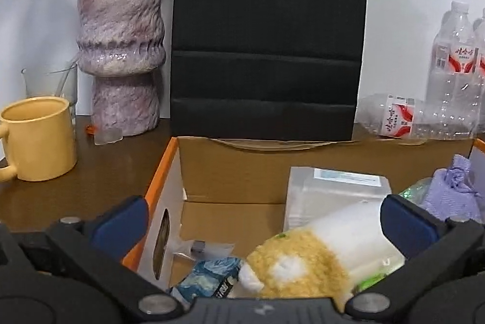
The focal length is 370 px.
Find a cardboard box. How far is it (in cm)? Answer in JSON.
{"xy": [209, 189], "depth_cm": 35.3}
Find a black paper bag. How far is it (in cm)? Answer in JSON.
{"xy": [269, 4], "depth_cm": 45.7}
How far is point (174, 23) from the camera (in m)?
0.452
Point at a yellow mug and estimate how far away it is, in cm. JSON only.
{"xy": [36, 127], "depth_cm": 34.6}
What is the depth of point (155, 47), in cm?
49.1
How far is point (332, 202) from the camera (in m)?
0.269
